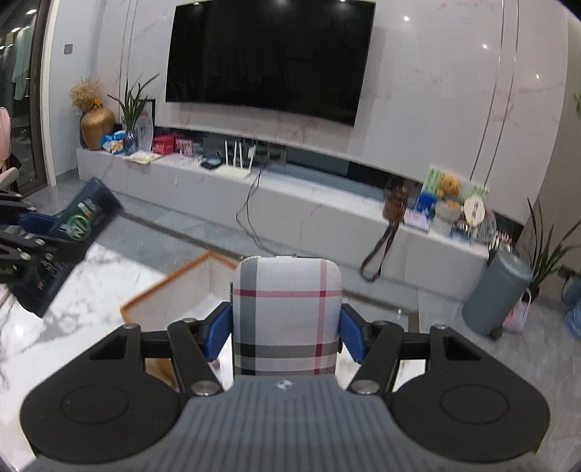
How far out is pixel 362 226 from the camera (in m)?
1.286

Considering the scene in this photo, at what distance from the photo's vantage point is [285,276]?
0.125 metres

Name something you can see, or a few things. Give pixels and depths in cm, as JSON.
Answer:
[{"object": "marble table", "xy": [65, 320], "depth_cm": 41.3}, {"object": "plaid case", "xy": [287, 312], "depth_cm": 12.2}, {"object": "orange box", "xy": [174, 291], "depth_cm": 45.2}]

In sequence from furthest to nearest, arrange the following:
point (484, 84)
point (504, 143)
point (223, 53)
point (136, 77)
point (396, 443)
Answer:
point (136, 77) → point (223, 53) → point (504, 143) → point (484, 84) → point (396, 443)

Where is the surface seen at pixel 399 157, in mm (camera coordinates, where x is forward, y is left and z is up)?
(1293, -594, 458)

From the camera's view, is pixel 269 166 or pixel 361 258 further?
pixel 269 166

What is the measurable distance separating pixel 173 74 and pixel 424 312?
6.414ft

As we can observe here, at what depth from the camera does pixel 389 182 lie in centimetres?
142.8

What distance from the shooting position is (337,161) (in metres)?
1.466

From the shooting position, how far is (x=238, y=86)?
127.7 cm

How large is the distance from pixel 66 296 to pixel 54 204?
1.706 meters

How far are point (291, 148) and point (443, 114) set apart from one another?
866 mm

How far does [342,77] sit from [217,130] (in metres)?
0.838

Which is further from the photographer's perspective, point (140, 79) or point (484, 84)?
point (140, 79)

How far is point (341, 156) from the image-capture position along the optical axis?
55.21 inches

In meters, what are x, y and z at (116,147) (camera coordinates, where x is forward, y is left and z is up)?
(1.627, 1.253, 0.717)

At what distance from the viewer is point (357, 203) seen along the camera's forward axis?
1384 mm

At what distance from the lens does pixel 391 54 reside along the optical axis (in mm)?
1031
